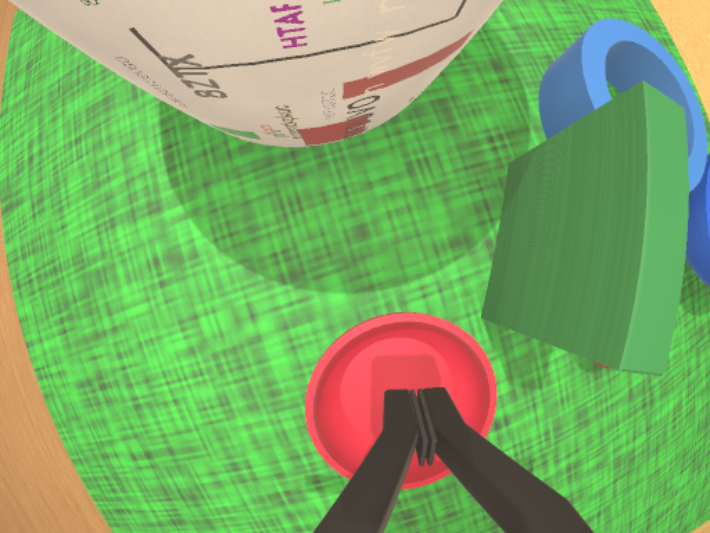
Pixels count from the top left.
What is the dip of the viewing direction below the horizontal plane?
89 deg.
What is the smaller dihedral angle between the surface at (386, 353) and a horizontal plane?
0 deg.
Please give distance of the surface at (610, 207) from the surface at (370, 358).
12.6 cm.
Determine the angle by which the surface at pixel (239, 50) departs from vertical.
4 deg.
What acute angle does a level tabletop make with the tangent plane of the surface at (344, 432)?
45 deg.
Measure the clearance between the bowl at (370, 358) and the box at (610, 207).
1.3 cm.
